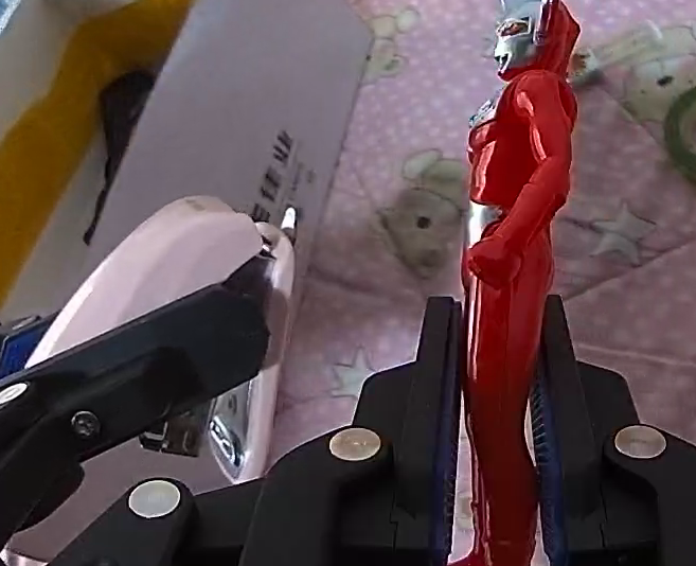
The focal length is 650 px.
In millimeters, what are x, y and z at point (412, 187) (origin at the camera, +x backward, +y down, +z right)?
(-309, -46, 31)

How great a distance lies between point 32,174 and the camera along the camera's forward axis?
413 millimetres

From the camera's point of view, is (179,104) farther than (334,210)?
No

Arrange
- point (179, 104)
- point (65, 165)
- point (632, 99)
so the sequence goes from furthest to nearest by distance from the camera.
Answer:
point (65, 165), point (632, 99), point (179, 104)

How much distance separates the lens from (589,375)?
0.10m

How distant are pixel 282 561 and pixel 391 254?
23.8 cm

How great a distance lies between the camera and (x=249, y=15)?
0.900ft

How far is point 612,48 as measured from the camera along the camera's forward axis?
0.923ft

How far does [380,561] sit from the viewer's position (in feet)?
0.25

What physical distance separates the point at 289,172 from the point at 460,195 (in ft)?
0.27

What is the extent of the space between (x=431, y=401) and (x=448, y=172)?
0.727 feet

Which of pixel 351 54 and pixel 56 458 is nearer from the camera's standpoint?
pixel 56 458

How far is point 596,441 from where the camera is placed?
8.2 cm

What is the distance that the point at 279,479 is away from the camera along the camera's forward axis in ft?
0.27

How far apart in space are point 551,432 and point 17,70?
0.43 m

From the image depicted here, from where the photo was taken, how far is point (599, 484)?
0.08 metres

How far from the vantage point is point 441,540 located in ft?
0.25

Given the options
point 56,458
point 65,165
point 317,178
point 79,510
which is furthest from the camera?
point 65,165

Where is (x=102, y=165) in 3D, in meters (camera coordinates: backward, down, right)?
(-0.450, -0.076, -0.182)

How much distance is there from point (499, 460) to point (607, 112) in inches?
8.56

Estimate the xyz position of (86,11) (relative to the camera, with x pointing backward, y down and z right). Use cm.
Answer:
(-40.4, -17.6, -19.1)

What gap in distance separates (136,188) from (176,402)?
13.6 cm

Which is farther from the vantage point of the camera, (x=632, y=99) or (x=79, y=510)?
(x=632, y=99)
